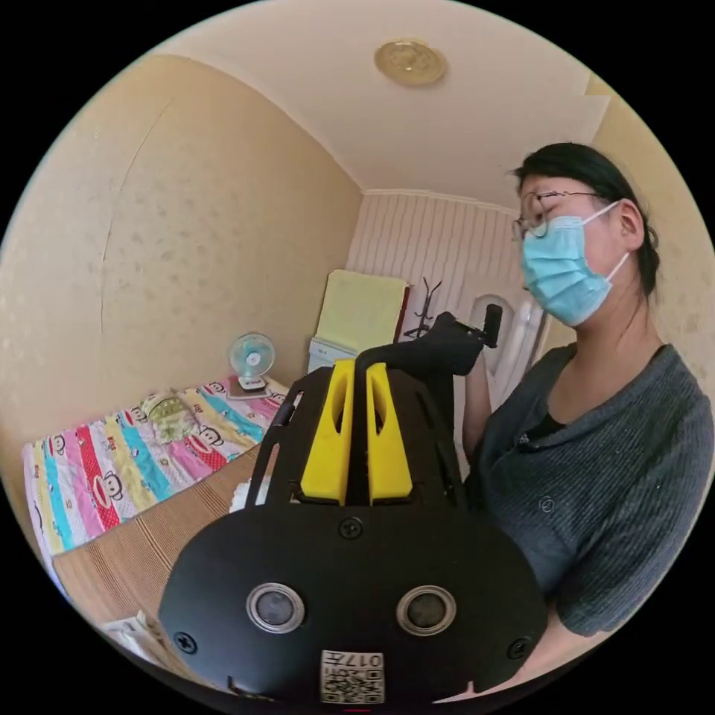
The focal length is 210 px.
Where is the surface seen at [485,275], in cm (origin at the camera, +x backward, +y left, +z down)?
(-241.0, -167.9, -120.9)

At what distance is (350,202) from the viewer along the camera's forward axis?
8.185 ft

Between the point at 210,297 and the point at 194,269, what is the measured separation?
0.27m

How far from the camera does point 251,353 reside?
1.61 metres

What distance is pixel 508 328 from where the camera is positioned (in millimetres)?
2451

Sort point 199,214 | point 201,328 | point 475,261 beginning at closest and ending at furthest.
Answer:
point 199,214 → point 201,328 → point 475,261

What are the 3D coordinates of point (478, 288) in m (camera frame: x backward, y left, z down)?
(-2.479, -1.584, -1.024)

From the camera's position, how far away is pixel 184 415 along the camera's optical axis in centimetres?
108.2

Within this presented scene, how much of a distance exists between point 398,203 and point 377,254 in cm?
87.8

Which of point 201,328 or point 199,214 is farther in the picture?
point 201,328

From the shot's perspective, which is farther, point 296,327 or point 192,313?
point 296,327

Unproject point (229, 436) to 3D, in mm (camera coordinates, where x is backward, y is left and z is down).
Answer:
(-1157, 869, 470)

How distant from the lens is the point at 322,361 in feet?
8.94

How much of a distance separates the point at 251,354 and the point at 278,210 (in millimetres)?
1443

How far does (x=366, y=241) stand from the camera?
2806 mm

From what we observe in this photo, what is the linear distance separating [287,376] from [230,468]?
1.82m

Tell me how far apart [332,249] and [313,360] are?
5.207 ft

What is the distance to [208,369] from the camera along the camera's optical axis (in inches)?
61.58

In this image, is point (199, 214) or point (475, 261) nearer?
point (199, 214)

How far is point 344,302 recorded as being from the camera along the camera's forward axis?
278.9 cm

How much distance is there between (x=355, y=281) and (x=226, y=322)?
1734 mm

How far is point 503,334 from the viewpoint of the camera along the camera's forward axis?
2.46 meters

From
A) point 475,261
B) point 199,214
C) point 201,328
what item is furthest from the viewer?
point 475,261
